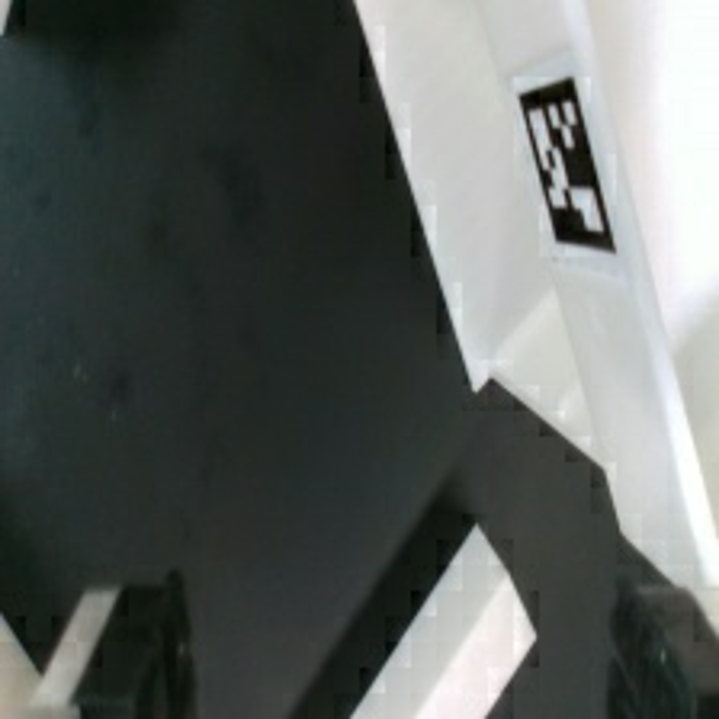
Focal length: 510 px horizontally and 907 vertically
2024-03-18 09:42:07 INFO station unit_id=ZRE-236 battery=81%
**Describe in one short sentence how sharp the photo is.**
The photo is soft and slightly blurry, with blocky compression marks along some edges.

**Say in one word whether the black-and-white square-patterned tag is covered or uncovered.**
Uncovered

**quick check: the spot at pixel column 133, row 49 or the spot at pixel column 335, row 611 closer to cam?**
I'd say the spot at pixel column 133, row 49.

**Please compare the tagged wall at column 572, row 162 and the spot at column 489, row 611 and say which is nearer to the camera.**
The tagged wall, it seems.

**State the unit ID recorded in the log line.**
The unit ID is ZRE-236.

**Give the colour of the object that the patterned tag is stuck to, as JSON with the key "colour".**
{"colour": "white"}

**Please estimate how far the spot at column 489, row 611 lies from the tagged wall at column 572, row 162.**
It's about 0.126 m.

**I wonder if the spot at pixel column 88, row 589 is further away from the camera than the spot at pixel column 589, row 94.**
Yes

